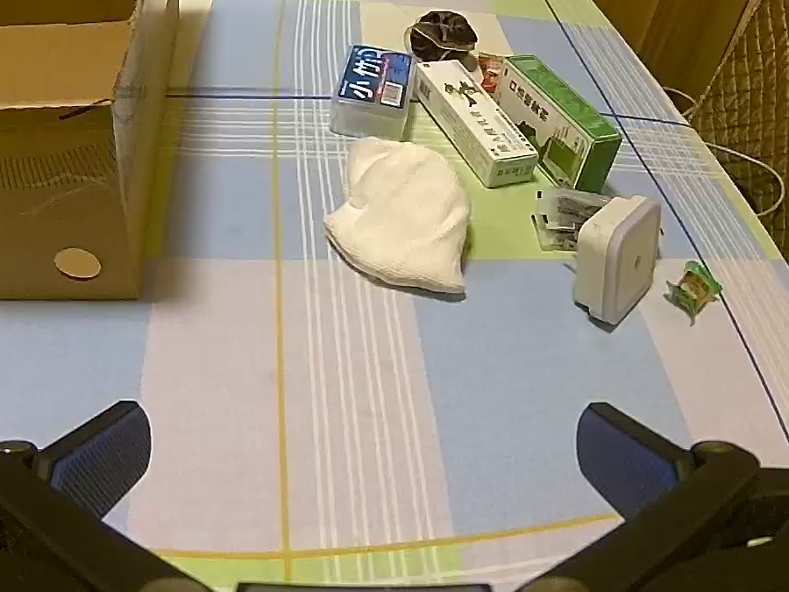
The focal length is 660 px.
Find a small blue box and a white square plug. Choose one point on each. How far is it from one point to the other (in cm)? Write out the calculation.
Small blue box: pixel (374, 102), depth ≈ 47.2 cm
White square plug: pixel (617, 259), depth ≈ 35.3 cm
Gap across the image ≈ 17.7 cm
Depth gap = 47.2 - 35.3 = 11.9 cm
Distance = √(gap across the image² + depth gap²) = √(17.7² + 11.9²) = 21.3 cm
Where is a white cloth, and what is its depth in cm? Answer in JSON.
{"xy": [401, 226], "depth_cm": 38.3}
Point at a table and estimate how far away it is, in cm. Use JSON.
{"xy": [223, 377], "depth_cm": 32.8}
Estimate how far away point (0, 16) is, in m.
0.53
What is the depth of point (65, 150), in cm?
27.1
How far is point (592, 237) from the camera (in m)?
0.36
